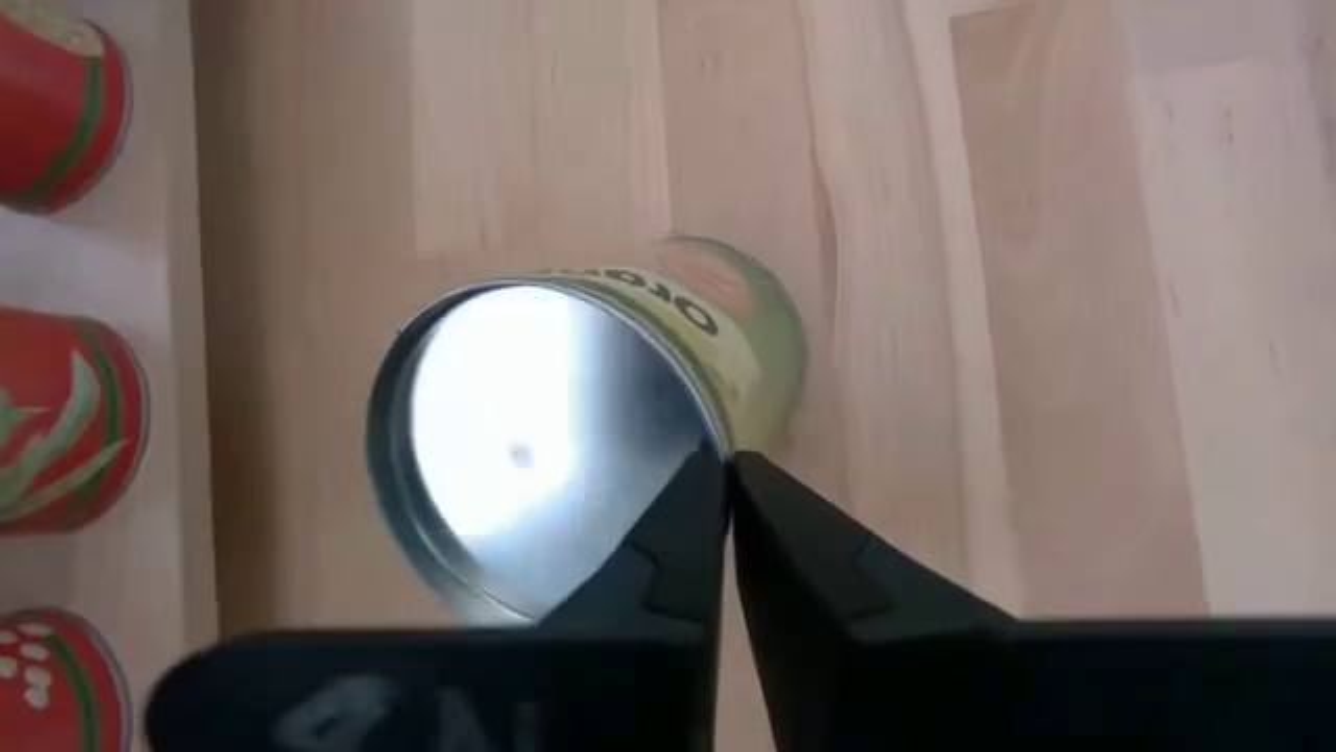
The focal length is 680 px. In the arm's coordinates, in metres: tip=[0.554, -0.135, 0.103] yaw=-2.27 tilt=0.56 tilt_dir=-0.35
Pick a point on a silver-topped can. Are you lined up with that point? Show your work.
Silver-topped can: at (564, 377)
Going straight down, the gripper lands at: (772, 488)
Offset right in the image ≈ -0.028 m
Offset up in the image ≈ 0.018 m
Image right, in the arm's axes = (cos(yaw), sin(yaw)) = (cos(-2.27), sin(-2.27)) = (-0.644, -0.765)
Image up, in the arm's axes = (-sin(yaw), cos(yaw)) = (0.765, -0.644)
Move = offset right · image right + offset up · image up = -0.028 · (-0.644, -0.765) + 0.018 · (0.765, -0.644) = (0.032, 0.010) m
New position = tip + move = (0.554, -0.135) + (0.032, 0.010) = (0.586, -0.125) m
Length of the move = √(0.032² + 0.010²) = 0.034 m
Lined up (within 0.02 m)? 0.034 ≥ 0.02, so no
